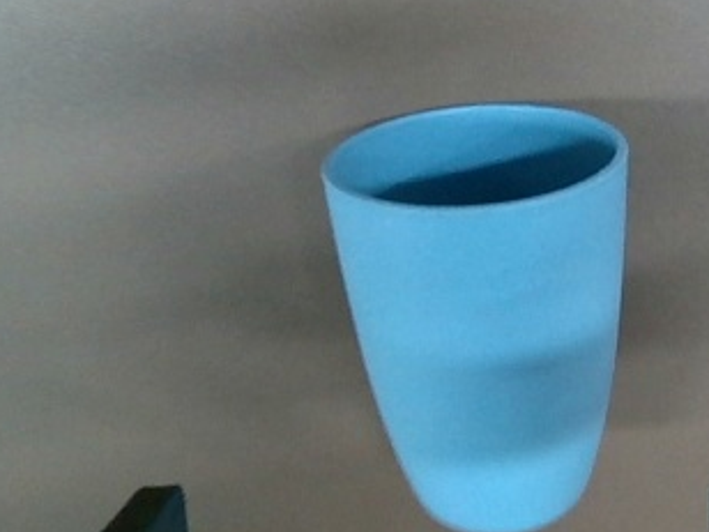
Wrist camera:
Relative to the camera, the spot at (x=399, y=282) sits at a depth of 21.9 centimetres.
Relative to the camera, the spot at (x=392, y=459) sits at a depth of 30.4 centimetres.
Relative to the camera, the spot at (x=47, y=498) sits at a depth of 33.9 centimetres.
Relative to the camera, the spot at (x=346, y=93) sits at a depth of 25.8 centimetres.
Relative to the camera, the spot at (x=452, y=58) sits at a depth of 24.7 centimetres.
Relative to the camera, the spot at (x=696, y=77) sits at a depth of 23.3 centimetres.
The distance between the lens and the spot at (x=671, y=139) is 24.2 centimetres.
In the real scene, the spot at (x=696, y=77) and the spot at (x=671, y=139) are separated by 1.9 centimetres, point to point.
